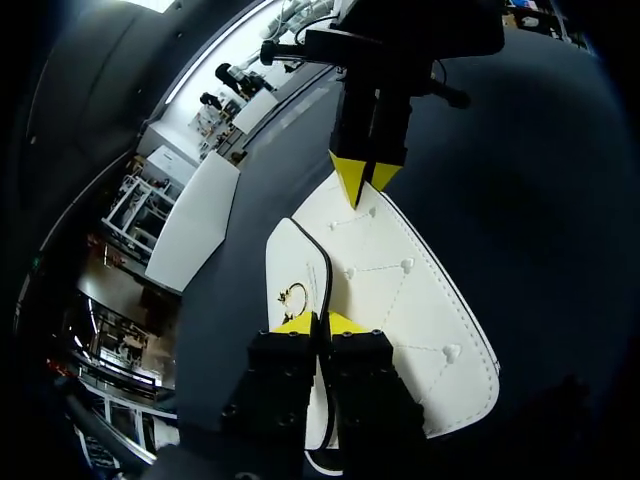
Straight-line distance, point (178, 89) to the bag located at (405, 291): 551.8 cm.
In the depth comparison of point (178, 89) and point (250, 269), the closer one is point (250, 269).
Going straight from point (246, 256) to point (434, 184) covers 31.6 cm.
The bag located at (405, 291) has a depth from the camera of 9.5 cm.
In this image, the depth of point (434, 184) is roughly 18.2 cm.
The depth of point (246, 256) is 36.4 cm.
